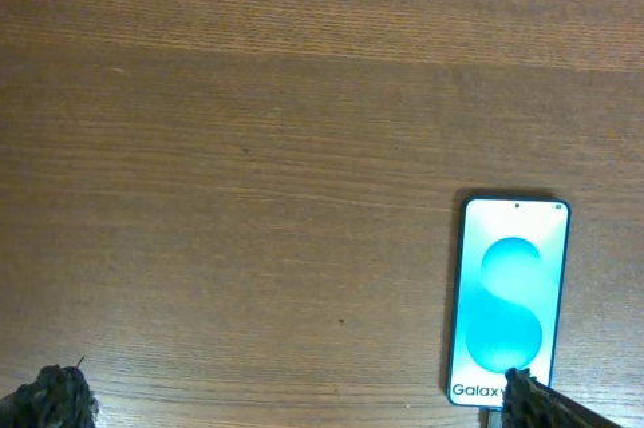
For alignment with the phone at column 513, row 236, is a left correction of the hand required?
no
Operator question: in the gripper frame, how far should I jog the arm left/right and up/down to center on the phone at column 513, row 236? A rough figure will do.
You'd move 15 centimeters to the right and 6 centimeters down.
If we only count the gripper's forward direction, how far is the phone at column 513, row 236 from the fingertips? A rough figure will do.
Something like 21 centimeters.
